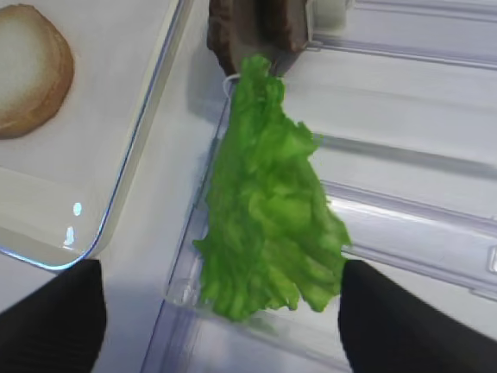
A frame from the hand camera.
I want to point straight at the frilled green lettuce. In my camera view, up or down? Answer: up
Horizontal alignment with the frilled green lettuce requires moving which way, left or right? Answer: right
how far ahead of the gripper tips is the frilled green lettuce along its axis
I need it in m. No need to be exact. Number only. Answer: 0.06
